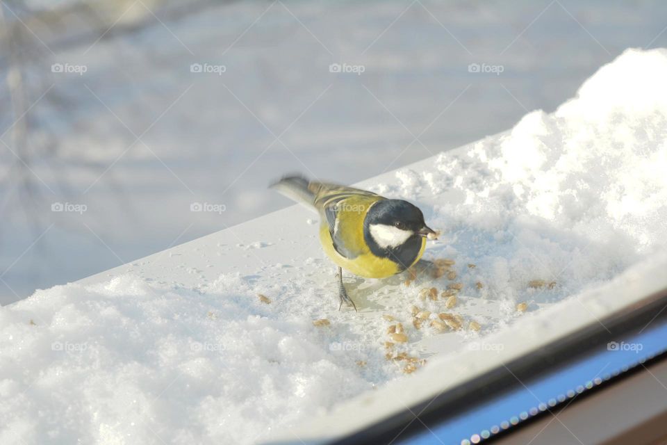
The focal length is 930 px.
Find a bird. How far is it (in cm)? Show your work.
Position in the image: (361, 229)
Opposite edges: (276, 181), (418, 259)
Size in pixels = √((418 − 276)² + (259 − 181)²) = 162 px
Physical size ≈ 9.0 cm
Distance = focal length × physical size ÷ size in pixels = 930 × 9.0 ÷ 162 = 51.7 cm
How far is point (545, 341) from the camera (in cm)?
40.1
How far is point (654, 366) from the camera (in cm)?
39.7
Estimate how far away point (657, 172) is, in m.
0.535
